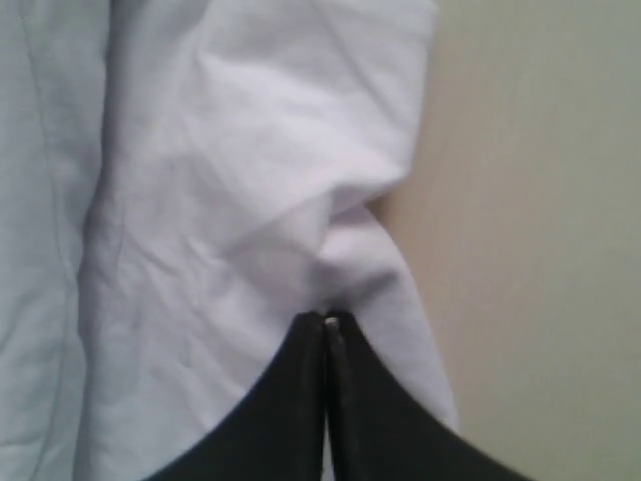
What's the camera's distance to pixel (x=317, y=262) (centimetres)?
10.8 centimeters.
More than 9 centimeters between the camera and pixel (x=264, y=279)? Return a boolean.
True
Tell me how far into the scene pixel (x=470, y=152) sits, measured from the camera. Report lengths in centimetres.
12.5 centimeters.
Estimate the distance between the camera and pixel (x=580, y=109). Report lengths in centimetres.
12.0 centimeters.
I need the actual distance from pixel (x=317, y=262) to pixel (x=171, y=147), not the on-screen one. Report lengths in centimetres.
4.4 centimeters.
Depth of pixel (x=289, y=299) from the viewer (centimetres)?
11.5 centimeters.
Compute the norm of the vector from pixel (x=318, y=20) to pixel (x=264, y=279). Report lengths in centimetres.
5.9 centimeters.
